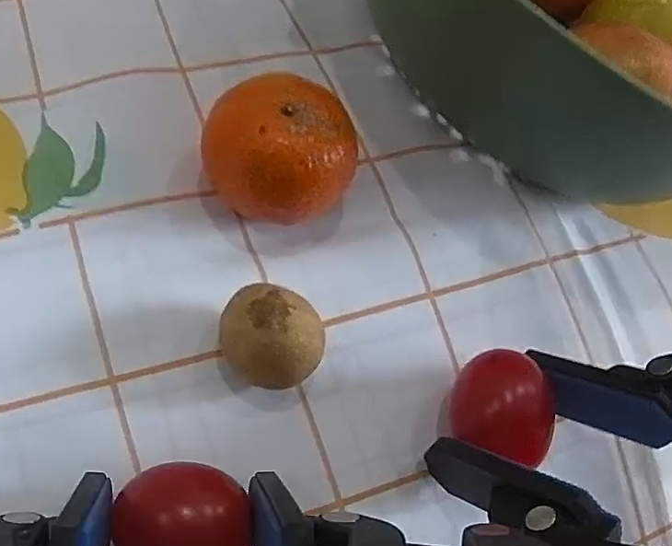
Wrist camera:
From where the camera sits, does the point at [321, 340] lie nearer than the point at [528, 208]?
yes
Let me know the depth of the point at [55, 23]. Give it in meters.
The camera is 0.22 m from the point at [55, 23].
farther from camera: the point at [569, 63] or the point at [390, 288]?
The point at [390, 288].
